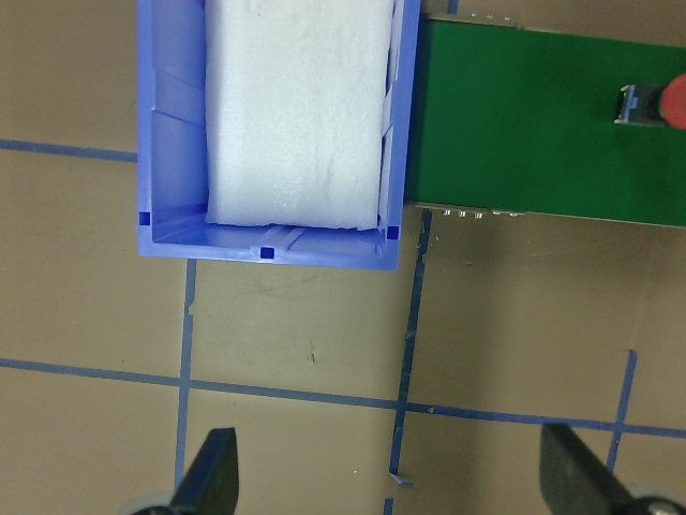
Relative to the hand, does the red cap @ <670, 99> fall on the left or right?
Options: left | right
right
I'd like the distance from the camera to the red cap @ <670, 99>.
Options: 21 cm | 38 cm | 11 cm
38 cm
